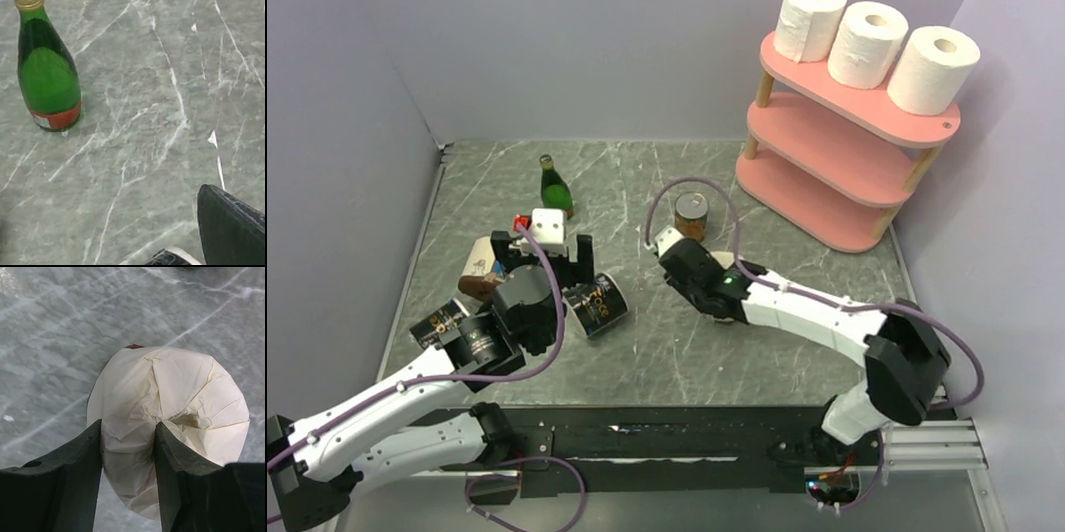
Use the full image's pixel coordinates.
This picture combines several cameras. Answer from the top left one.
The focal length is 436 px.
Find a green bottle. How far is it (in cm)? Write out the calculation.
Position in the image: (46, 61)
Edge pixels: (18, 61), (66, 49)
Apparent size = sqrt((66 - 18)^2 + (61 - 49)^2) = 49 px
Physical size: about 5.2 cm
Depth = focal length * physical size / apparent size = 436 * 5.2 / 49 = 46.3 cm
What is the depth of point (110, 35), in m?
0.628
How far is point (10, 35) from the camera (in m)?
0.645
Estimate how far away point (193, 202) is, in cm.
46.5
